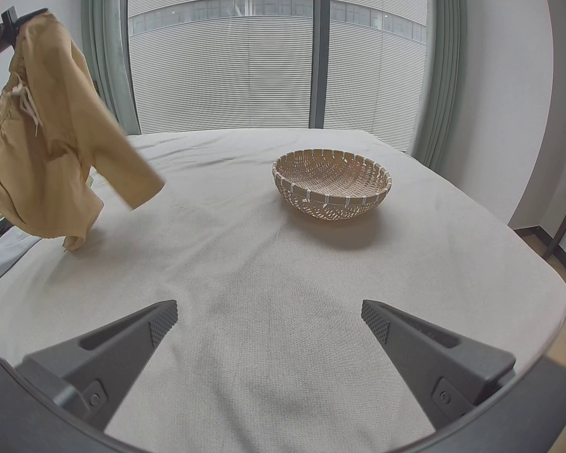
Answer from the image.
1. Would you say pixel (364,291) lies more than 20 centimeters from where the camera is?
yes
2. Camera-to-pixel (193,270) range in cm?
approx. 29.4 centimeters
3. I need the actual distance from pixel (364,291) to pixel (193,270), not the on-screen one. (in cm)
approx. 26.5 centimeters
